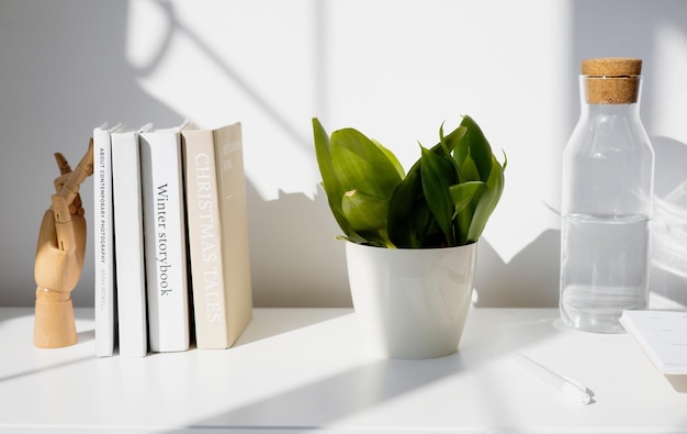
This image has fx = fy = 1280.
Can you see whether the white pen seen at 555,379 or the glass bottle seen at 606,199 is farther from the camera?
glass bottle
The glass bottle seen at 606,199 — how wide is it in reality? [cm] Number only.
9
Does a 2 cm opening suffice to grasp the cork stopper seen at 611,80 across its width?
no
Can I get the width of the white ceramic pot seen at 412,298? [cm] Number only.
12
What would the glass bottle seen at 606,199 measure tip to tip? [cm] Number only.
29
